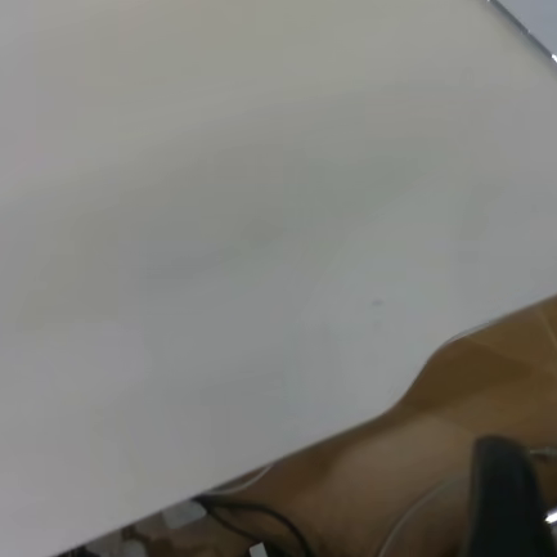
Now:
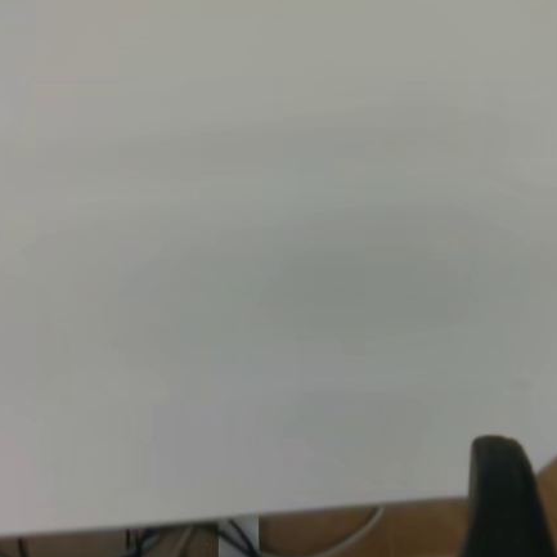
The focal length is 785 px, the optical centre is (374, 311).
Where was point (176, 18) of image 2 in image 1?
out of view
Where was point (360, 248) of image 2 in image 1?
[171, 211]
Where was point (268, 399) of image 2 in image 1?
[124, 399]
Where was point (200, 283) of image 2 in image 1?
[8, 301]
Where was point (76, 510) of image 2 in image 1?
out of view
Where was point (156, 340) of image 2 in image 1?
out of view
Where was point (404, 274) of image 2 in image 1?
[225, 225]
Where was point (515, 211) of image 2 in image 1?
[319, 124]
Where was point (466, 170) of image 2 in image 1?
[256, 93]
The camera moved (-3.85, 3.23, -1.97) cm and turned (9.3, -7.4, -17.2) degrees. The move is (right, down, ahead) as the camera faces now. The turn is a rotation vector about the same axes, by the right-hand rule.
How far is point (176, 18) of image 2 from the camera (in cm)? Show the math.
Match in image 1: out of view, so can't triangulate
Estimated depth ≈ 54.5 cm
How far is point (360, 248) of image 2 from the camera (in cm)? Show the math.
Match in image 1: (171, 211)
Lens distortion: small
Corrected for the turn = (171, 211) rotated by (-9.3, 7.4, 17.2) degrees = (295, 299)
Shift in x = 295 - 360 = -65 px
Pixels from centre = 295 - 374 = -79 px
Depth = (focal length * move right - pixels from centre * move ahead) / shift = (785 * (-3.85) - (-79) * (-1.97)) / (-65) = (-3022.25 - 155.63) / (-65) = -3177.88 / (-65) = 48.9 cm
